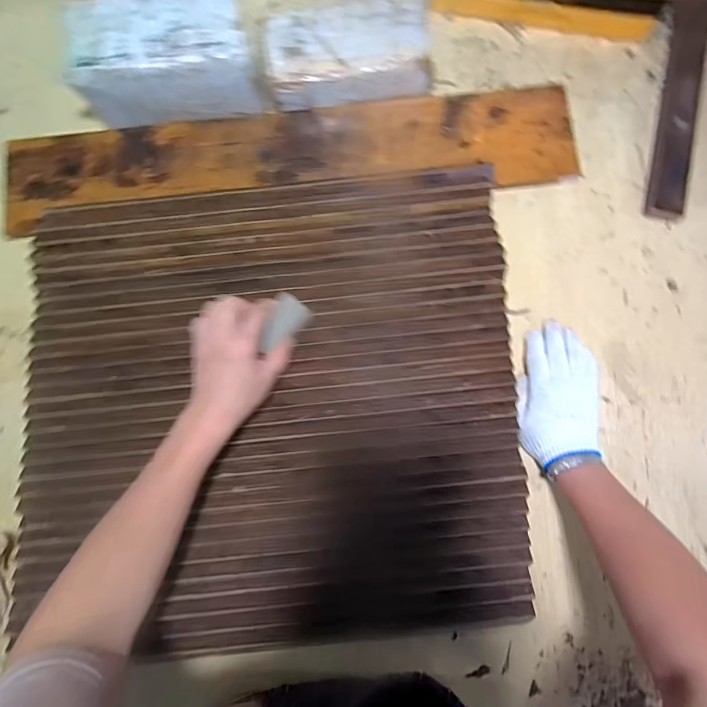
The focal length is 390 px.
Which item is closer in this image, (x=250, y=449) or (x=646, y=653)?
(x=646, y=653)

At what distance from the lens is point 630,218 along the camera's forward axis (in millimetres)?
510

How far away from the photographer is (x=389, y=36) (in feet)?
1.653

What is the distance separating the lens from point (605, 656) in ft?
1.374

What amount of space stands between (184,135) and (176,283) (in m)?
0.221

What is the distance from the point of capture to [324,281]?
465mm

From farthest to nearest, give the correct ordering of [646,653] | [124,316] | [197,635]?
[124,316] → [197,635] → [646,653]

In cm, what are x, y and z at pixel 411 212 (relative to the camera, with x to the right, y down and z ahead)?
(7.1, -17.1, 48.4)

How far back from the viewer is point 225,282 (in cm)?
48.2

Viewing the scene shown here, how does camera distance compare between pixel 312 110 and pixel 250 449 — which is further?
pixel 312 110

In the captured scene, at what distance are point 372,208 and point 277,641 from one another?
50.5 cm

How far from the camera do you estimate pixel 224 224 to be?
49.3cm

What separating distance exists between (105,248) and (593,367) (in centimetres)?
61.1

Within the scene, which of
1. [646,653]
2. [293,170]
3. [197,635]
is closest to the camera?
[646,653]

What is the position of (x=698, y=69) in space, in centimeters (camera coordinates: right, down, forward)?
(46.9, -38.5, 53.0)

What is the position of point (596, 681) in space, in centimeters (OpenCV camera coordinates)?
(27.5, 37.1, 41.6)

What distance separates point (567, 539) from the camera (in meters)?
0.445

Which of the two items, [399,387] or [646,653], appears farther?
[399,387]

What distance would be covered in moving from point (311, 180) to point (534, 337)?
0.349 metres

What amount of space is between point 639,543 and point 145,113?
0.727 metres

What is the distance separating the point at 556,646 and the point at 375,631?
21.1 cm

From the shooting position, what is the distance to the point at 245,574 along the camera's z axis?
1.385ft

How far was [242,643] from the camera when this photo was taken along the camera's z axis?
1.345ft
